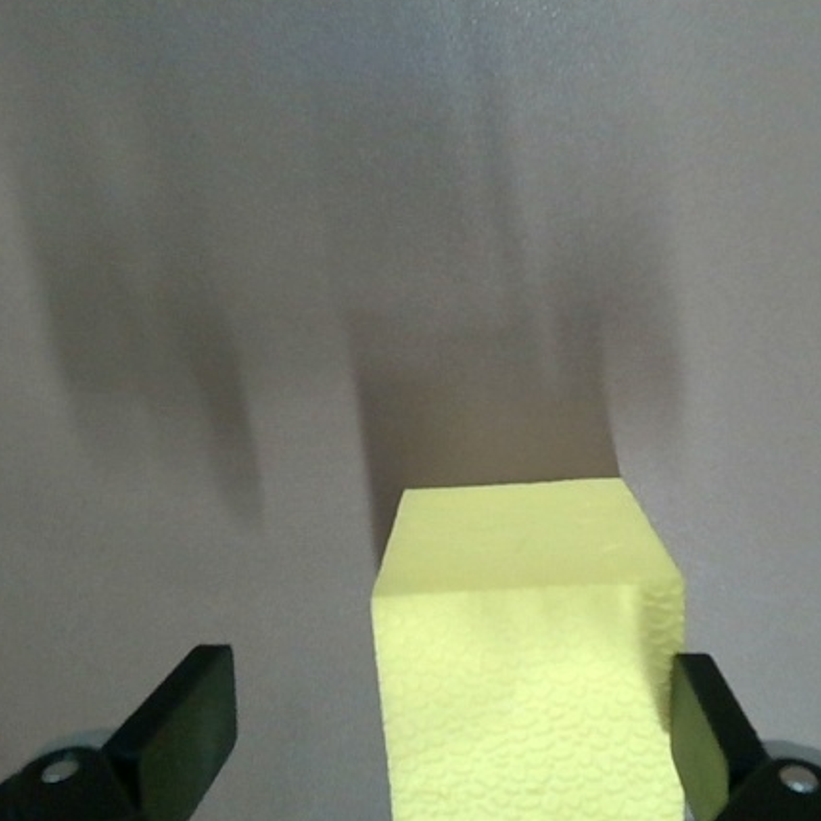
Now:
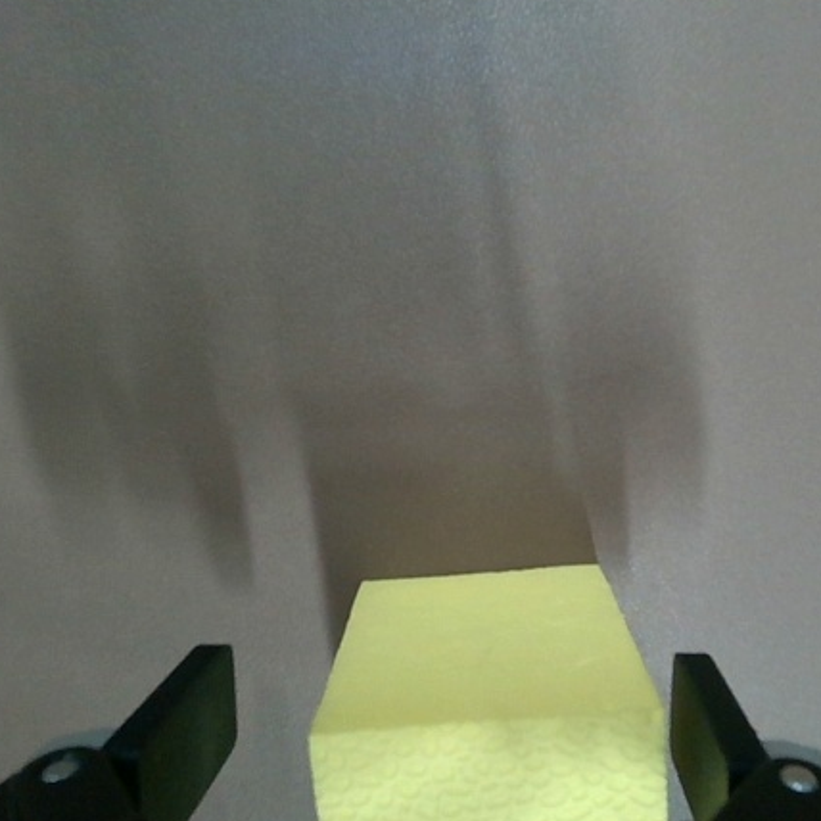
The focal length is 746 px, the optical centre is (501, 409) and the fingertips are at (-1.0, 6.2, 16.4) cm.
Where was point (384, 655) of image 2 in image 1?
[433, 541]
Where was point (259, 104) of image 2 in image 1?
[276, 66]
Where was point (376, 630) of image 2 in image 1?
[423, 523]
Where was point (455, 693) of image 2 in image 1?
[498, 568]
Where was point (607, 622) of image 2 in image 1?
[630, 520]
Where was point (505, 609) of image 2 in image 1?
[536, 510]
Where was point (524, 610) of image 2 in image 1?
[554, 512]
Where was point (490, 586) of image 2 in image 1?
[522, 493]
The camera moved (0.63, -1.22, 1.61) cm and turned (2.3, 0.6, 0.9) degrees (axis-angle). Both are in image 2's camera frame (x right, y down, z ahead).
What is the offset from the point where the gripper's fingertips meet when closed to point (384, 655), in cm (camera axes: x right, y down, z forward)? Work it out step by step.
Same point in image 1: (433, 541)
Lens distortion: small
With the camera's turn undone = (433, 541) rotated by (-2.3, -0.6, -0.9) degrees = (427, 573)
Parallax in y = 573 - 655 = -82 px
Pixels from centre = 573 - 409 = 164 px
Depth = (focal length × move down - pixels from centre × move ahead) / parallax = (746 × (-1.22) - 164 × 1.61) / (-82) = (-910.12 - 264.04) / (-82) = -1174.16 / (-82) = 14.3 cm
Right of the camera = (x - centre x) × depth / focal length = (384 - 501) × 14.3 / 746 = -2.2 cm
Down from the camera = (y - centre y) × depth / focal length = (655 - 409) × 14.3 / 746 = 4.7 cm
From the fingertips = (right, down, depth) - fingertips = (-2.2, 4.7, 14.3) - (-1.0, 6.2, 16.4) = (-1.2, -1.5, -2.1) cm
Between the fingers? maybe
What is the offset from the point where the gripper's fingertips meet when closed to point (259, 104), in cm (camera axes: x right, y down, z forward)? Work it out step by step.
Same point in image 1: (276, 66)
Lens distortion: small
With the camera's turn undone = (276, 66) rotated by (-2.3, -0.6, -0.9) degrees = (266, 104)
Parallax in x = 266 - 259 = 7 px, too small to triangulate
Estimated depth ≈ 16.3 cm
Right of the camera = (x - centre x) × depth / focal length = (259 - 501) × 16.3 / 746 = -5.3 cm
Down from the camera = (y - centre y) × depth / focal length = (104 - 409) × 16.3 / 746 = -6.7 cm
From the fingertips = (right, down, depth) - fingertips = (-5.3, -6.7, 16.3) - (-1.0, 6.2, 16.4) = (-4.3, -12.9, -0.1) cm
Between the fingers? no
